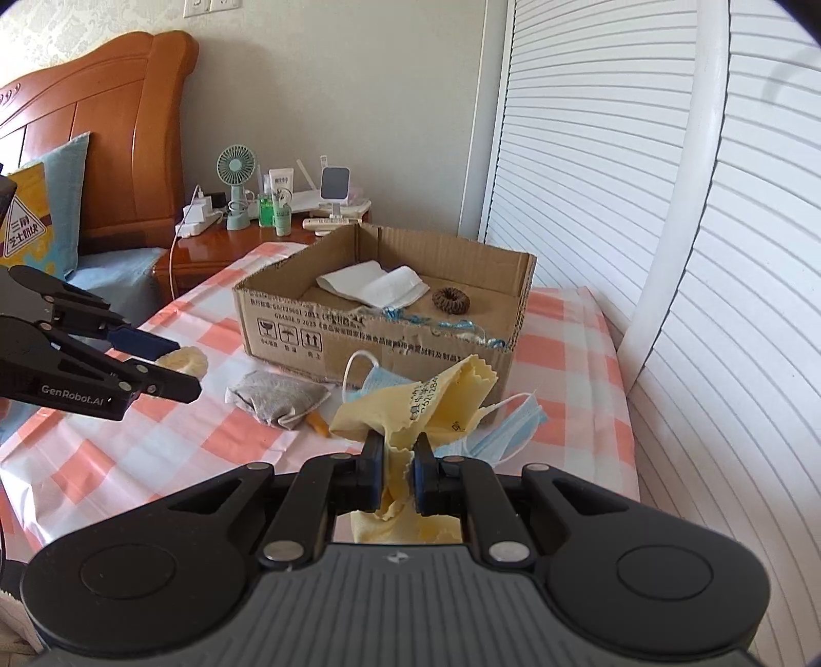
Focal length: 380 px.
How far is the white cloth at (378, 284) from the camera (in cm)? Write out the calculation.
Physical size ≈ 12.8 cm
Edges: (321, 275), (425, 292)
Apparent size = √((425 - 321)² + (292 - 275)²) = 105 px
Depth = focal length · physical size / apparent size = 380 · 12.8 / 105 = 46.3 cm
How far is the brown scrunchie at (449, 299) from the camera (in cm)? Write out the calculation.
Physical size ≈ 4.2 cm
Edges: (432, 300), (469, 300)
Apparent size = 469 - 432 = 37 px
Depth = focal length · physical size / apparent size = 380 · 4.2 / 37 = 43.1 cm
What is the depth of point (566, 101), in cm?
55.6
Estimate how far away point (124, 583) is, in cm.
4.2
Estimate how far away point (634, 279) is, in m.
0.445
